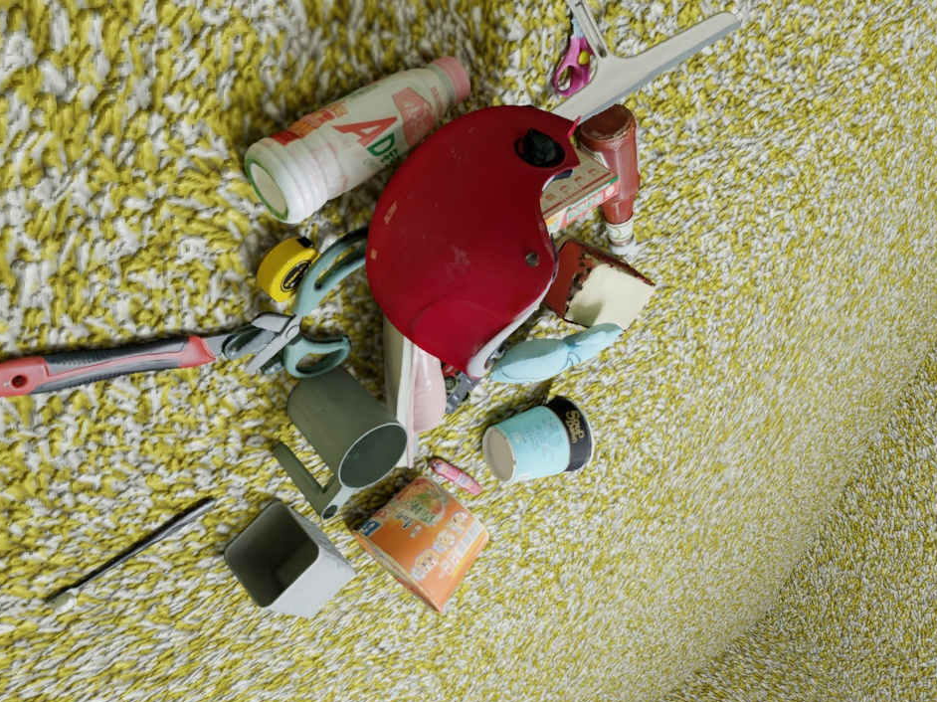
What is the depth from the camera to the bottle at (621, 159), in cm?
101.9
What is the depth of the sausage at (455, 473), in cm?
121.6
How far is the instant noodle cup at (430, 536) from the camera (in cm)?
113.6
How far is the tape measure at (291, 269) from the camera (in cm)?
78.5
